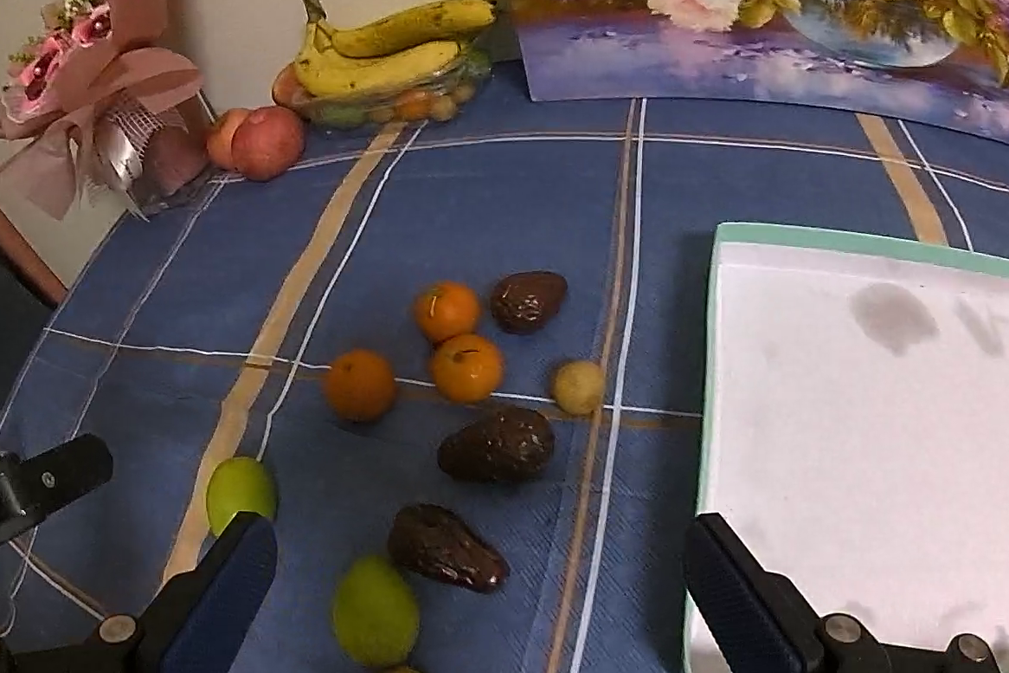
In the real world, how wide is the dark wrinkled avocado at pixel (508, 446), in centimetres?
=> roughly 3 centimetres
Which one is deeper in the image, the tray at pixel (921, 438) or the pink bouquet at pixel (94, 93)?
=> the pink bouquet
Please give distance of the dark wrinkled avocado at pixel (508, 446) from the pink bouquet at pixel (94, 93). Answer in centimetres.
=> roughly 48 centimetres
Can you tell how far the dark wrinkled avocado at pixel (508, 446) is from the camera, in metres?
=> roughly 0.23 metres
